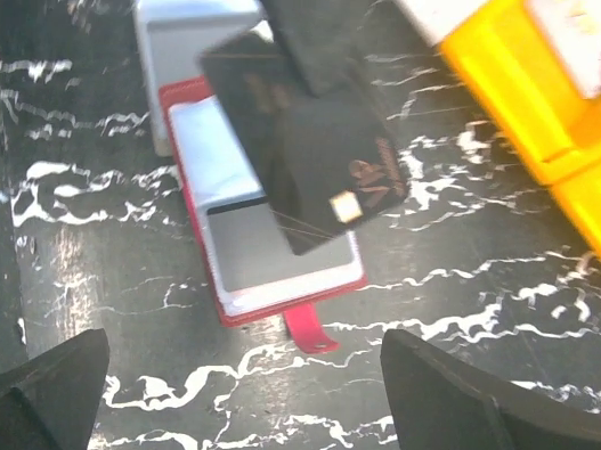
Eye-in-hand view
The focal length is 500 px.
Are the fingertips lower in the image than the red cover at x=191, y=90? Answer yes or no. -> Yes.
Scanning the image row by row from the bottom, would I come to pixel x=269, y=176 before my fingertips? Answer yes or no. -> No.
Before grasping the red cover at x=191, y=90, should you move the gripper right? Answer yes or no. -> No.
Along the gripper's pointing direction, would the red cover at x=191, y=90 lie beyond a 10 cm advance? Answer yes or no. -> Yes.
